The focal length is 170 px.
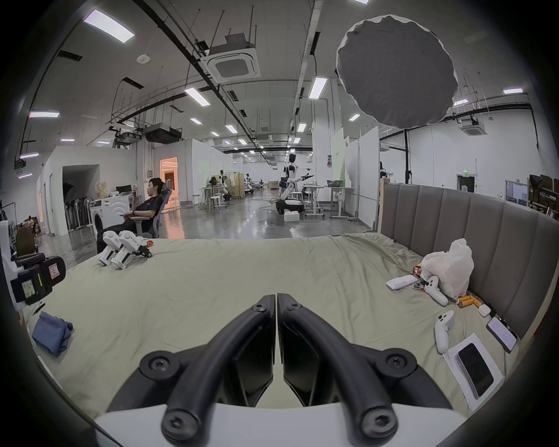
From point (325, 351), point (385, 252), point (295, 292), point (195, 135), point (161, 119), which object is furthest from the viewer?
point (195, 135)

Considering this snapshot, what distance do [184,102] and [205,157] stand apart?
2607 mm

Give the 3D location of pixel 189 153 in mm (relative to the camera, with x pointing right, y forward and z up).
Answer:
(-3780, 5865, 2937)

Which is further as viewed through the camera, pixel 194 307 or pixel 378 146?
pixel 378 146

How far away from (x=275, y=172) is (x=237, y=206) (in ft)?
8.026

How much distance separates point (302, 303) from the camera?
0.454 m

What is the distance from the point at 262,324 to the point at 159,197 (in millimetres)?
2062

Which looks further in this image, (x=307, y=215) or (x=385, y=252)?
(x=307, y=215)

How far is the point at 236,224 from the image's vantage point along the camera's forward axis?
3522 millimetres

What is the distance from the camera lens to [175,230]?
10.509 feet

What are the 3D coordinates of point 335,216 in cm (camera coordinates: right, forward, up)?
(131.3, 377.6, 17.4)

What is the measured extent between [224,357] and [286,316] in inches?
1.40

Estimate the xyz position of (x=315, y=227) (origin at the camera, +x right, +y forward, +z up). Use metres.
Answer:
(0.668, 3.079, -0.059)

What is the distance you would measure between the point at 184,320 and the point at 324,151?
613.7cm

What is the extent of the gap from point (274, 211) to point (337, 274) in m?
4.042

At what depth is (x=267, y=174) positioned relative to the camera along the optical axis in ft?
22.731

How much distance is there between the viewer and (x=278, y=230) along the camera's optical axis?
296.2cm

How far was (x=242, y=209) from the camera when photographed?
16.830 feet

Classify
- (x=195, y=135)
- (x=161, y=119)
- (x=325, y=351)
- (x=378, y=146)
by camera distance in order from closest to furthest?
(x=325, y=351) → (x=378, y=146) → (x=161, y=119) → (x=195, y=135)

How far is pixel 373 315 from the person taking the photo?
0.366 meters

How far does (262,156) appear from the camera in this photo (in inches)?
263.71

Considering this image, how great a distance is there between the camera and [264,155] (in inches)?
262.01
